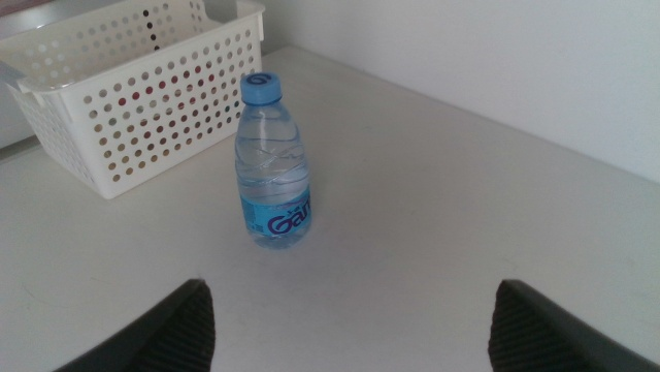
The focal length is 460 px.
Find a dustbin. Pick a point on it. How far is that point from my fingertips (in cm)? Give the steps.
Where the fingertips would meet: pixel (352, 314), depth ≈ 11.9 cm
Dustbin: pixel (135, 93), depth ≈ 47.5 cm
Forward = object depth - fingertip depth = 47.5 - 11.9 = 35.6 cm
Right of the fingertips ≈ -19.8 cm
Down from the fingertips ≈ -12.8 cm
Total distance = sqrt(forward^2 + right^2 + down^2) = sqrt(35.6^2 + (-19.8)^2 + (-12.8)^2) = 42.7 cm
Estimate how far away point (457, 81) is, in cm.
61.4
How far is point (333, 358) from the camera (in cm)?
35.3
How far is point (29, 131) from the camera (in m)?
0.63
